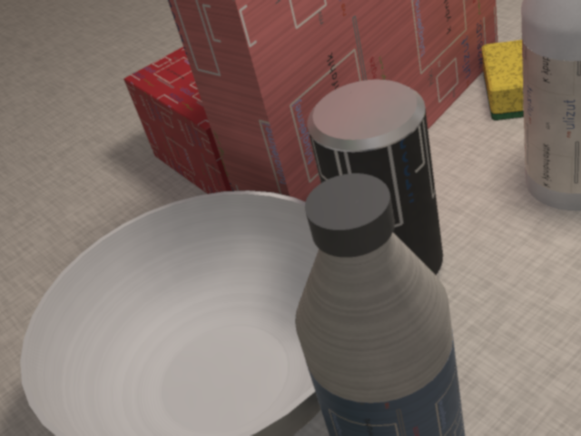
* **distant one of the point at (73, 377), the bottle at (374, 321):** The point at (73, 377)
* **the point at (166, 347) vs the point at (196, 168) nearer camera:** The point at (166, 347)
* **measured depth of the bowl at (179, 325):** 498 millimetres
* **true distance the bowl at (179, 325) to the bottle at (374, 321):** 242 millimetres
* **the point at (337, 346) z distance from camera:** 287 millimetres
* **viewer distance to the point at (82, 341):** 466 millimetres
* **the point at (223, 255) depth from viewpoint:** 505 millimetres
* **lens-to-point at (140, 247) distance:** 497 millimetres
